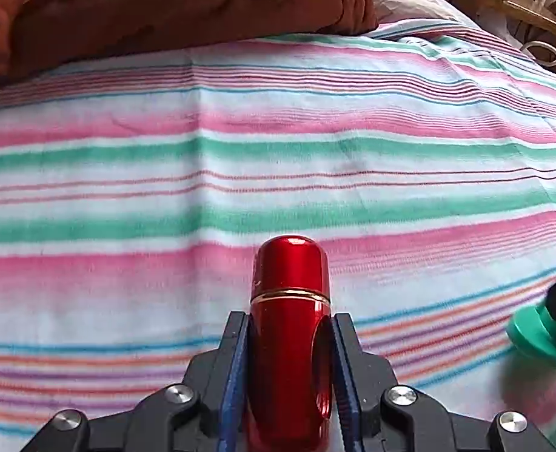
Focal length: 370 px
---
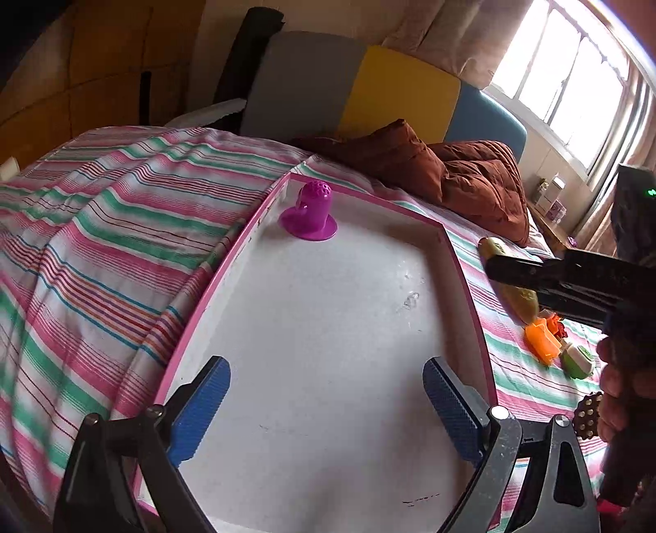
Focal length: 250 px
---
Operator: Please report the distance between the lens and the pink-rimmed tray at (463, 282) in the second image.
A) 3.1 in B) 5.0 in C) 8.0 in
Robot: C)
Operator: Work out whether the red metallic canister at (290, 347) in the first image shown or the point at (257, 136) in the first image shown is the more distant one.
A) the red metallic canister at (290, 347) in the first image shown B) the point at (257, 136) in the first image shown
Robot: B)
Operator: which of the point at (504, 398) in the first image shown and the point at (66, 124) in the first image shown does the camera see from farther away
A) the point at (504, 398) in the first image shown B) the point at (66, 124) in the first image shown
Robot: B)
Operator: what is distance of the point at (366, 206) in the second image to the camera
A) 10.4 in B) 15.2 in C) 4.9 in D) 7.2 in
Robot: A)
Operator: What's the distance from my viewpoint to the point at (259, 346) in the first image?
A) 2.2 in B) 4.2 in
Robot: B)
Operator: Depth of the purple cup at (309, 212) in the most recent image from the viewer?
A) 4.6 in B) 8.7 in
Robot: B)
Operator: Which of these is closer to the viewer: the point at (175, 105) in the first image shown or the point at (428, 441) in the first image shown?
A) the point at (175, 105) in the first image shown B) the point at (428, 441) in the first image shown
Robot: B)
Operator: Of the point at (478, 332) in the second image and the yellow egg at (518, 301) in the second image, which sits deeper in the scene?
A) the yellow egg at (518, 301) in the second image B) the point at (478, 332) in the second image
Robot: B)
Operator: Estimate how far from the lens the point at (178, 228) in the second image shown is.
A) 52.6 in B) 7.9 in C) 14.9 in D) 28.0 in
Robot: B)
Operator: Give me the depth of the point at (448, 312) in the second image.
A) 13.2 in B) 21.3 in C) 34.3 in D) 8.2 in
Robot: D)
